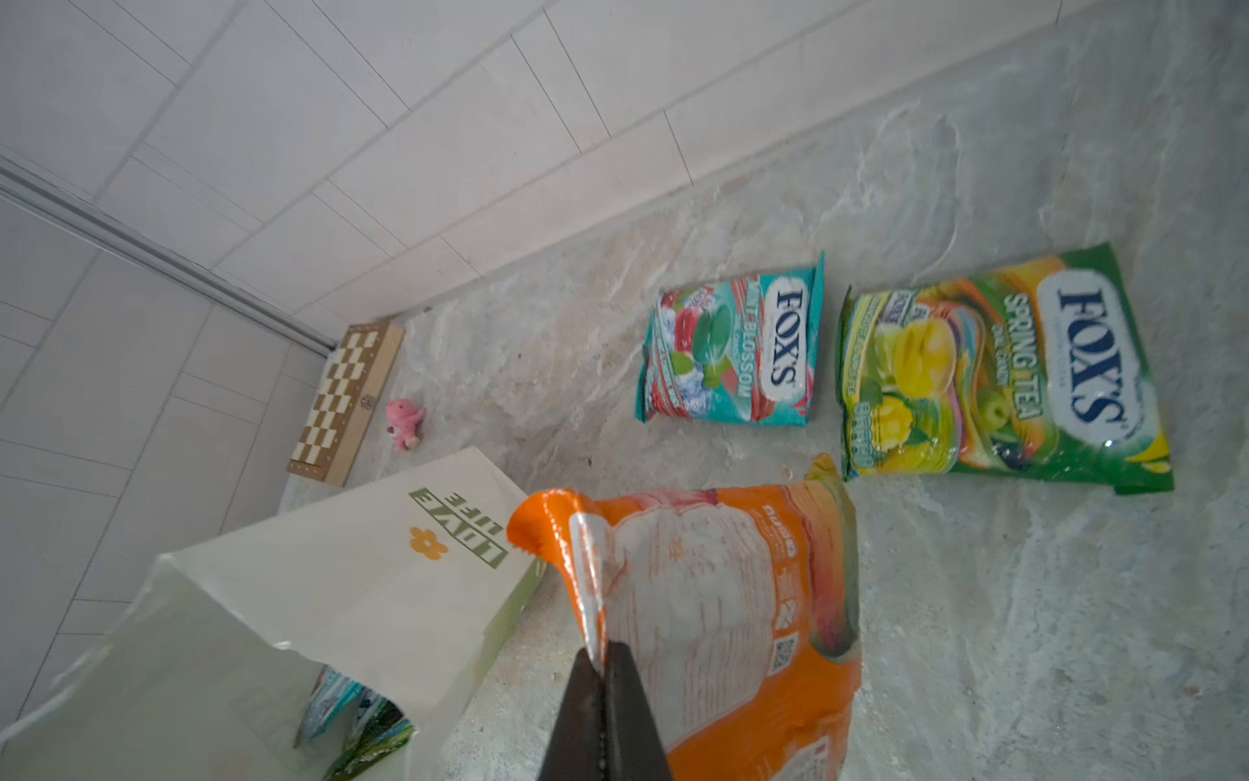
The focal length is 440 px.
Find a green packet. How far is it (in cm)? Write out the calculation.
Pixel: (995, 369)
Endpoints: (970, 277), (1010, 476)
Apparent size = √((1010 − 970)² + (476 − 277)²) = 203 px
True size ≈ 11.8 cm
Distance = focal length × true size / apparent size = 440 × 11.8 / 203 = 25.6 cm
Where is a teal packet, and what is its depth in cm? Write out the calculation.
Pixel: (735, 332)
Endpoints: (647, 334), (817, 340)
Apparent size = √((817 − 647)² + (340 − 334)²) = 170 px
True size ≈ 13.8 cm
Distance = focal length × true size / apparent size = 440 × 13.8 / 170 = 35.7 cm
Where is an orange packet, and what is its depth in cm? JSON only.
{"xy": [743, 603], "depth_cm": 11.1}
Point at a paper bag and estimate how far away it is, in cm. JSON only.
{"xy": [384, 584], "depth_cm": 21.5}
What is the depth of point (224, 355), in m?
0.727
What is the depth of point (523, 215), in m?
0.571
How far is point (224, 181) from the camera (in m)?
0.549
